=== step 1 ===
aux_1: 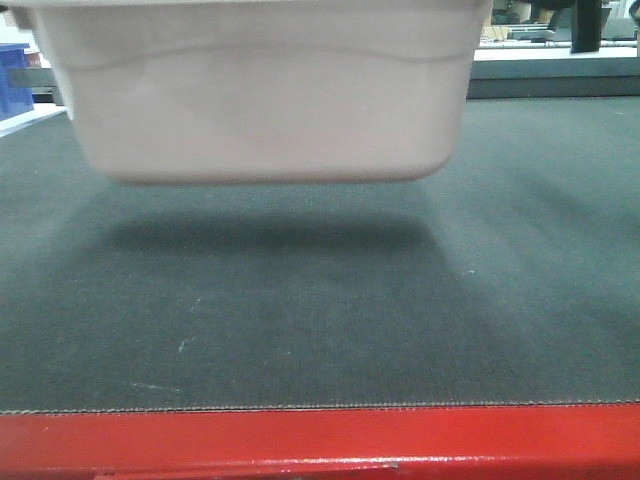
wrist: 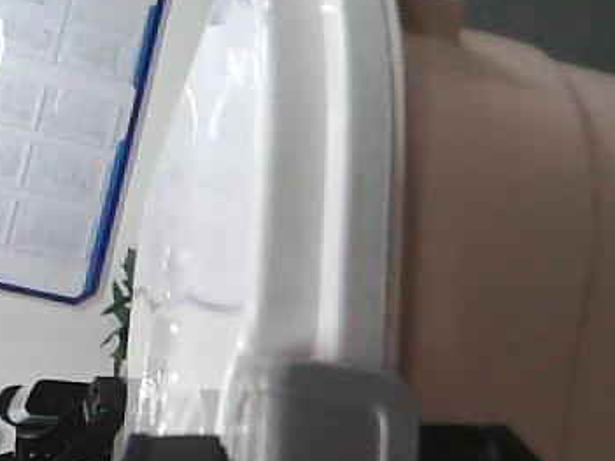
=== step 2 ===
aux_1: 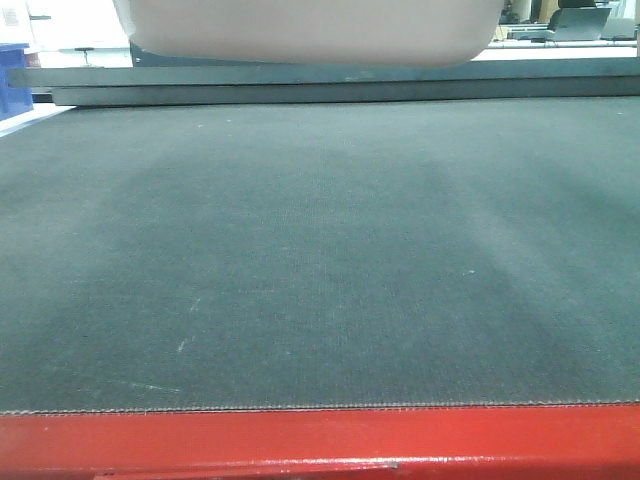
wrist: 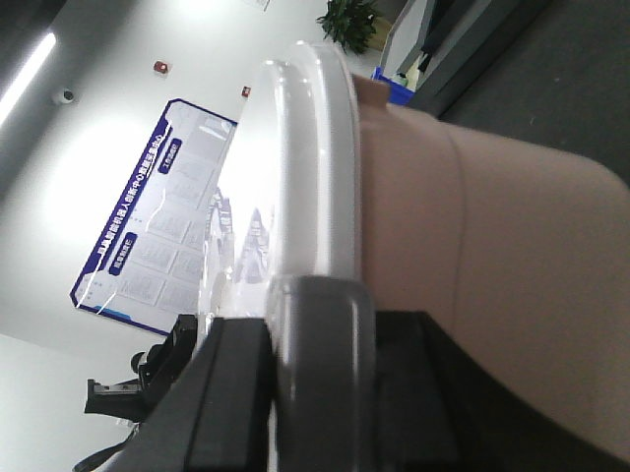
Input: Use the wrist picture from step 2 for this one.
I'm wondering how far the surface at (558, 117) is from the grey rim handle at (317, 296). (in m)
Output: approximately 0.555 meters
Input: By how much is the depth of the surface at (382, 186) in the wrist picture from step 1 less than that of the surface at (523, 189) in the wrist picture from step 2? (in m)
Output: 0.027 meters
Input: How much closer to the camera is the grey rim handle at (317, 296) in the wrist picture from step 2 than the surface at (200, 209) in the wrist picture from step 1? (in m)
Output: 0.068 meters
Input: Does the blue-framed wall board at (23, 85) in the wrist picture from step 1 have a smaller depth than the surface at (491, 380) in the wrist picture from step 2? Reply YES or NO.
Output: NO
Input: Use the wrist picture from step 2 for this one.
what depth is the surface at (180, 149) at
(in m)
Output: approximately 2.876 meters
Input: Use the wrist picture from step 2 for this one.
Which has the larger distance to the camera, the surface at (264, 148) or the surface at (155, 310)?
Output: the surface at (155, 310)
